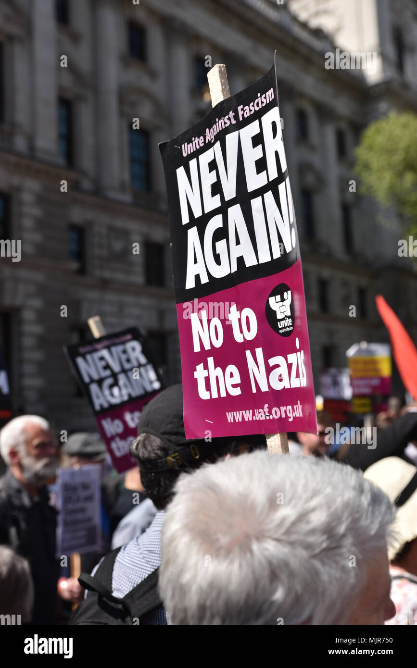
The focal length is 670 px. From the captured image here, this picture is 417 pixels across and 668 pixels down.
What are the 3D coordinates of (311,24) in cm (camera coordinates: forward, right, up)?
(3712, 571, 1720)

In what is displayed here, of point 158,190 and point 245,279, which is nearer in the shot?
point 245,279

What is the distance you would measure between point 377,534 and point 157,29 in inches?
994

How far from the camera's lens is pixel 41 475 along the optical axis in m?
4.04

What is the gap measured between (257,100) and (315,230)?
29857mm

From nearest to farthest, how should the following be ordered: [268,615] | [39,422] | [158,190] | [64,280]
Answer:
[268,615]
[39,422]
[64,280]
[158,190]

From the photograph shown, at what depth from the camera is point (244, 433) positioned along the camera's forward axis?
2145 mm

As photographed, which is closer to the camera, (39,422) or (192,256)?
(192,256)

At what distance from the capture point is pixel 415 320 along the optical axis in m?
34.5

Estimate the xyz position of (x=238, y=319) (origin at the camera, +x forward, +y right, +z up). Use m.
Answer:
(2.27, 0.10, 0.05)

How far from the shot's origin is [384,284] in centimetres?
3388

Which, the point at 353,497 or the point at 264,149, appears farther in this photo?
the point at 264,149

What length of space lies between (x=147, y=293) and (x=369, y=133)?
37.9ft

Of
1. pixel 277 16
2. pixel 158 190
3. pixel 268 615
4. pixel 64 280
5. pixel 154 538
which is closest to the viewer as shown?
pixel 268 615

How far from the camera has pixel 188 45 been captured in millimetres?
24891

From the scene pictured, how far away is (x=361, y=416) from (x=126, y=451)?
48.7ft

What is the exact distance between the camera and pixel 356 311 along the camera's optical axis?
1284 inches

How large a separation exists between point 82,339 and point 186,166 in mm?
17872

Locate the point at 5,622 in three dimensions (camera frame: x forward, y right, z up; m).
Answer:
(2.43, -0.74, -1.05)

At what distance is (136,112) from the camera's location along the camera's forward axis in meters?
22.8

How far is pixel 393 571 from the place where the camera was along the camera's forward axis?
2.30 m

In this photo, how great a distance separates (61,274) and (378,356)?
9546 mm
